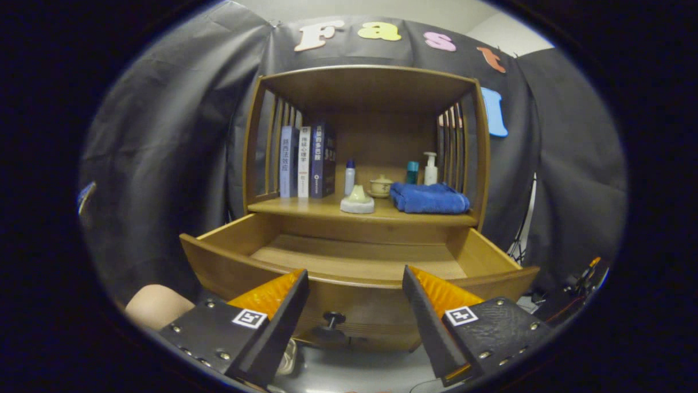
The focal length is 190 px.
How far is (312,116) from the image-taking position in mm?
685

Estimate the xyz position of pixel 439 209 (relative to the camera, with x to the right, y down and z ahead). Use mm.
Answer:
(199, 31, 380)

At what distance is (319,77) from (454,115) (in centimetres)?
40.7

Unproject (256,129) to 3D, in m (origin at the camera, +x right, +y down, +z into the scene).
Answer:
(-0.229, -0.188, 0.393)

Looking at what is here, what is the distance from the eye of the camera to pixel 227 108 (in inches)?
23.06

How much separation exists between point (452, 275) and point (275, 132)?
63.4cm

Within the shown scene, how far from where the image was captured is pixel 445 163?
555 millimetres

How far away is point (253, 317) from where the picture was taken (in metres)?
0.06

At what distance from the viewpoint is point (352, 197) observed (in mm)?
401

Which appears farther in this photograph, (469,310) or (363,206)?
(363,206)

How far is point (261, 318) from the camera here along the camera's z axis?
62 mm

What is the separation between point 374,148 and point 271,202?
0.43 meters

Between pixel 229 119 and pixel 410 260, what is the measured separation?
891 millimetres

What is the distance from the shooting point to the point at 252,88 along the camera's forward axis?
64.6 centimetres

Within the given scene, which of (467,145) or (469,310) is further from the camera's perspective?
(467,145)

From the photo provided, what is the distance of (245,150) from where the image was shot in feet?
1.22

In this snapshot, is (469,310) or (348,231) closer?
(469,310)

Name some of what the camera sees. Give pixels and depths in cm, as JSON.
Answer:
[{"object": "countertop", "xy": [308, 209], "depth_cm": 41.0}, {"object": "folded blue towel", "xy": [429, 197], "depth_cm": 38.7}, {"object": "small white bottle", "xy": [349, 177], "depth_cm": 60.6}, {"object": "white pump bottle", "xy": [431, 168], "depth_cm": 58.3}, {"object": "pale small lidded dish", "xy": [380, 188], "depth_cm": 59.0}]
